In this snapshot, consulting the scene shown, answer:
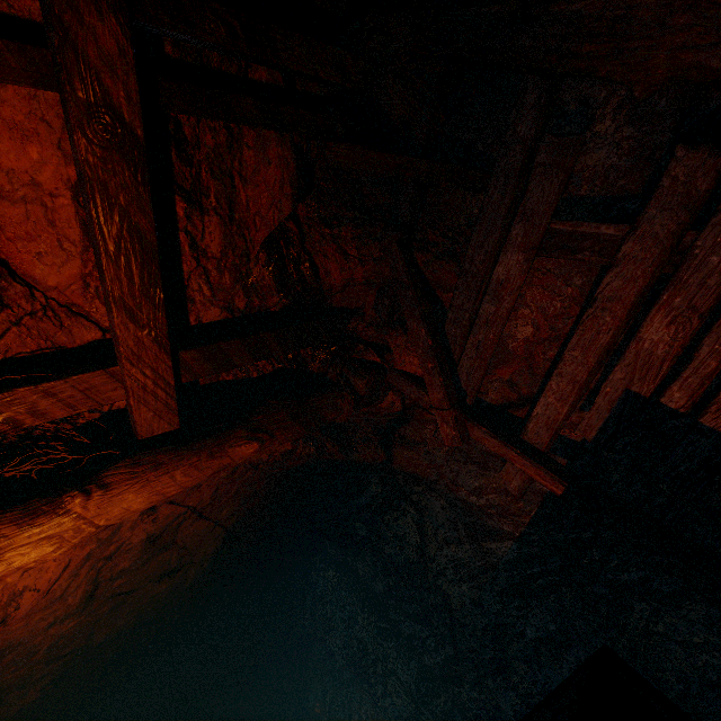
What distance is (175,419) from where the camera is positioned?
8.56 ft

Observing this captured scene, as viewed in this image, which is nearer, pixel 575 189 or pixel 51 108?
pixel 51 108

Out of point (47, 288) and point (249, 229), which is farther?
point (249, 229)

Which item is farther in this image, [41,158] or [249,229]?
[249,229]

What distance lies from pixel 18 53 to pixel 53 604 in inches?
158

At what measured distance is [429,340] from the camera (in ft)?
9.79

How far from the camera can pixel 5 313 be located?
200 cm

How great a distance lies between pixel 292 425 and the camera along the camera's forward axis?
9.86 ft

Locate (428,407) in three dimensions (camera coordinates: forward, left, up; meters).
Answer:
(3.36, -0.63, -0.44)

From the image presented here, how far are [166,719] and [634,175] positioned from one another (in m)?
8.96

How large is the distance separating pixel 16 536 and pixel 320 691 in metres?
8.60

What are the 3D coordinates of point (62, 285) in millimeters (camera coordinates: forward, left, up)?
(2135, 1765, 444)

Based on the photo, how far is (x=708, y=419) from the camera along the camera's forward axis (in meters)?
2.10

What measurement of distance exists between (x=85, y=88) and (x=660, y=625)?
5.67m

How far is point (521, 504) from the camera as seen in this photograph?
3637mm

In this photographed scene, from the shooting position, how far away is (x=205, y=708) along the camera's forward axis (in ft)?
20.1

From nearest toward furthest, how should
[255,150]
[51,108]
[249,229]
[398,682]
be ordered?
[51,108], [255,150], [249,229], [398,682]

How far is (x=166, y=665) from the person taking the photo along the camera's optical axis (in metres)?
5.58

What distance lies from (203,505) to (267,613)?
4.22 m

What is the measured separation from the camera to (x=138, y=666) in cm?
466

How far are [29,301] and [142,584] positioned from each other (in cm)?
338

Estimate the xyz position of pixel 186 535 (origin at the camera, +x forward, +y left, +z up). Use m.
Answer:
(3.95, 1.91, -1.92)

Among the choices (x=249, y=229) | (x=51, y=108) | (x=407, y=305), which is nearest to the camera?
(x=51, y=108)
